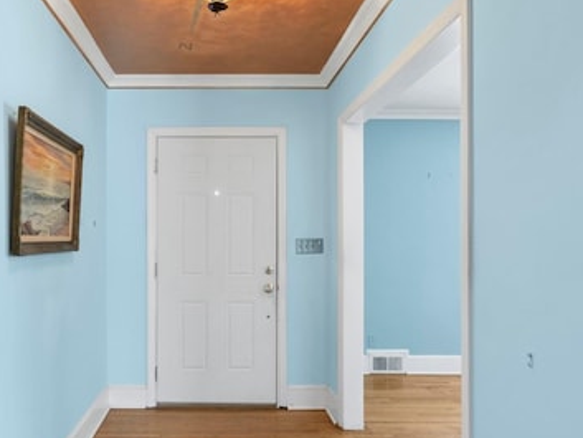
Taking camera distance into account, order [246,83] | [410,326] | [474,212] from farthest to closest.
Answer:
1. [410,326]
2. [246,83]
3. [474,212]

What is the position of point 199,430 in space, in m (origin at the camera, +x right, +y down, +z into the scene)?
(-0.64, 1.44, 3.16)

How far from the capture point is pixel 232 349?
12.1 feet

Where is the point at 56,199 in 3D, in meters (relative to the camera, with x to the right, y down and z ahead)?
(-1.17, -0.10, 2.23)

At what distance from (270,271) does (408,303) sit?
5.76 ft

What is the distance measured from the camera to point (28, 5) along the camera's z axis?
199 cm

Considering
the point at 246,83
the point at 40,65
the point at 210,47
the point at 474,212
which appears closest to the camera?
the point at 474,212

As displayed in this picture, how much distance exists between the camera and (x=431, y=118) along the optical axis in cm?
494

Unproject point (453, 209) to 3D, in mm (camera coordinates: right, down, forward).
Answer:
(1506, -89, 4948)

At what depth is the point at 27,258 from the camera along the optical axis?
1929mm

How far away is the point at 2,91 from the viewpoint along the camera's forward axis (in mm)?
1718

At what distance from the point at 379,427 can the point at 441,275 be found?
1.91 m

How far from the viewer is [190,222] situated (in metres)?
3.68

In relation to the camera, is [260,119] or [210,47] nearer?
[210,47]

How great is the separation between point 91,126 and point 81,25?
68cm

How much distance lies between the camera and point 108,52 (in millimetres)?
3098

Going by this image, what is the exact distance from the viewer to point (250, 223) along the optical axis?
12.3ft

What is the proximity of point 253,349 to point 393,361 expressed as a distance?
1688 mm

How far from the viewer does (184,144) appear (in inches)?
144

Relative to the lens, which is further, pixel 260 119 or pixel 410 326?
pixel 410 326

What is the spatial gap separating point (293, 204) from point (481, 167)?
2.19 meters

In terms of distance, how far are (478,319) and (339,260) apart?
1.77 metres

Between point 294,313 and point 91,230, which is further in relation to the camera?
point 294,313
